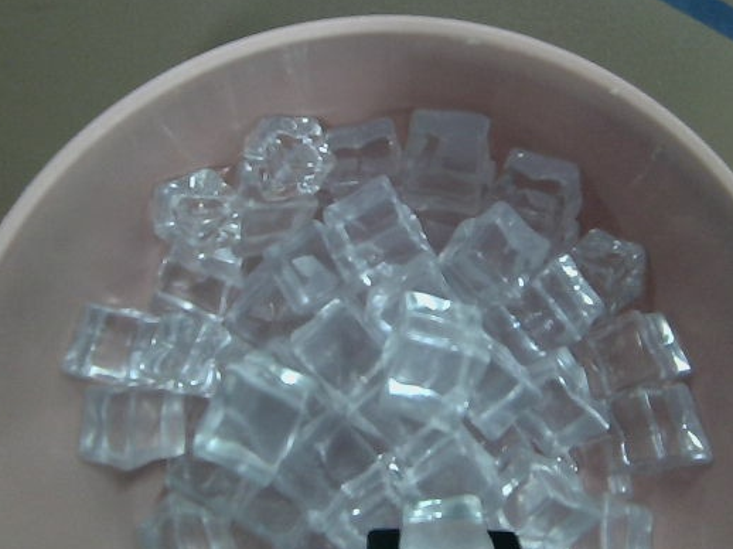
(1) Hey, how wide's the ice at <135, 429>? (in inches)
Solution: Around 1.1 in across.
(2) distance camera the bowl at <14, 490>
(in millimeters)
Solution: 162 mm or so.
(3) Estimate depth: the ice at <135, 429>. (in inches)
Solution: 7.5 in.
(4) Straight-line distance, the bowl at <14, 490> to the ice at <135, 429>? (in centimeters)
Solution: ~3.4 cm
